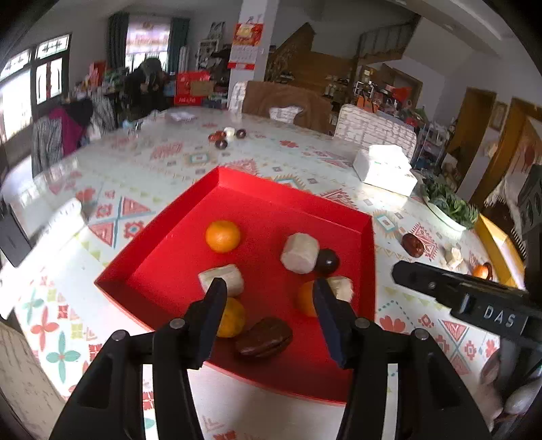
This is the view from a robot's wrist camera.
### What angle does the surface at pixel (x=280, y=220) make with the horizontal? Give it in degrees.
roughly 1°

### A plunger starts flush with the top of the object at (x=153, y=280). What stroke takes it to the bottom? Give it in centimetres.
roughly 2.8 centimeters

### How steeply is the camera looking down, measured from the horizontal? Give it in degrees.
roughly 41°

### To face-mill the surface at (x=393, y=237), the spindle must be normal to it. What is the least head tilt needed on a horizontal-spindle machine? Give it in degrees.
roughly 90°

